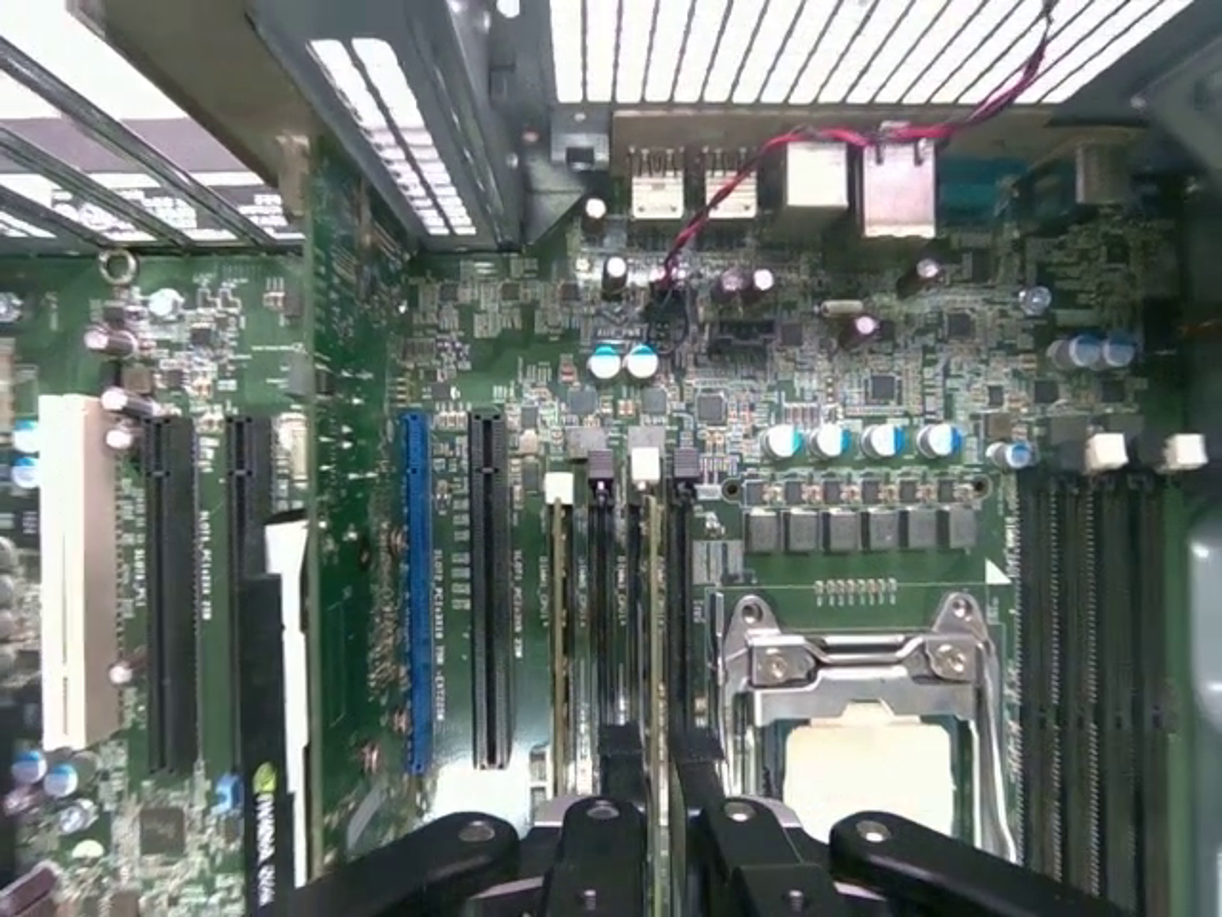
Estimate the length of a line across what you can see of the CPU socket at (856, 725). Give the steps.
Real span ~ 7.2 cm
Opposite edges: (722, 725), (1001, 725)
Span in the image = 1001 - 722 = 279 px
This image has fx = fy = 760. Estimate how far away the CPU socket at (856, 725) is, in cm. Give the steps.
Distance = focal length * real span / span in the image = 760 * 7.2 / 279 = 19.6 cm
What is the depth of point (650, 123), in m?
0.166
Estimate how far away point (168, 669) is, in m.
0.190
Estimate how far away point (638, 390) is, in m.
0.199
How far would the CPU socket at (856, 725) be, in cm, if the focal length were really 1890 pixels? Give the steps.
Distance = focal length * real span / span in the image = 1890 * 7.2 / 279 = 48.8 cm
